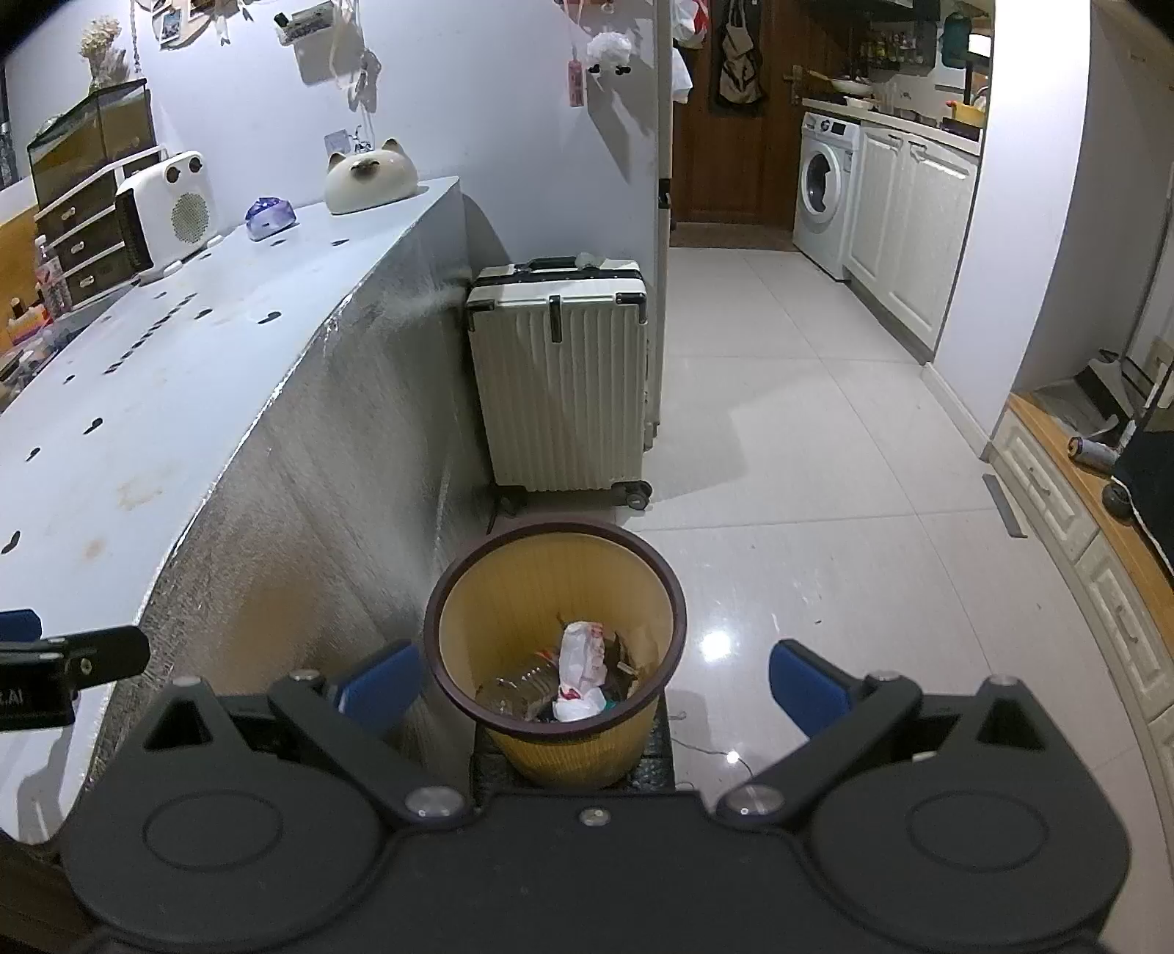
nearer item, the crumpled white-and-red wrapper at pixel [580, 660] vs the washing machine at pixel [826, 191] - the crumpled white-and-red wrapper
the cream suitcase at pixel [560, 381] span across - 34 cm
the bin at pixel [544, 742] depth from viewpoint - 45 cm
